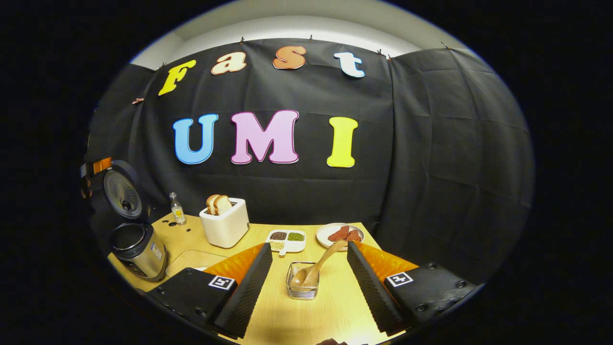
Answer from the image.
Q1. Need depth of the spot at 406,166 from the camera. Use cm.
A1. 81.9 cm.

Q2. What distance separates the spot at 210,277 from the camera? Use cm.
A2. 6.1 cm.

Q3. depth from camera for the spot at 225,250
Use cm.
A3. 47.4 cm.

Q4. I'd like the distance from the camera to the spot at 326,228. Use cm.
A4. 68.4 cm.

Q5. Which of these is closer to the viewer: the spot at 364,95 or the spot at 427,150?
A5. The spot at 427,150.

